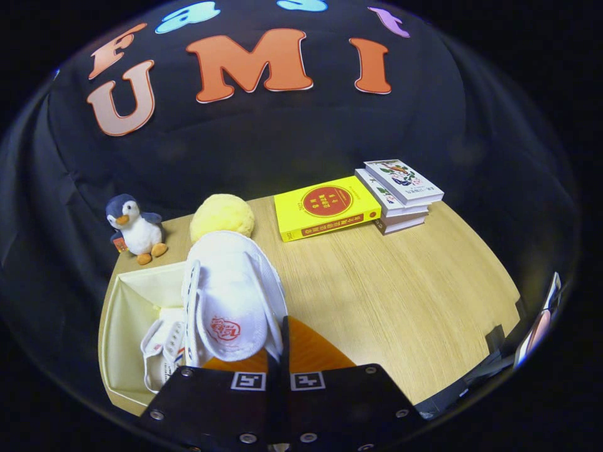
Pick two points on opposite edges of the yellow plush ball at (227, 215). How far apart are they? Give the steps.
Actual span ≈ 14.6 cm
Edge pixels: (191, 219), (252, 213)
Apparent span = √((252 - 191)² + (219 - 213)²) = 61 px
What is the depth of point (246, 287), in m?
0.14
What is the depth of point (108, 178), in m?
0.60
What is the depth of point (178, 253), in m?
0.52
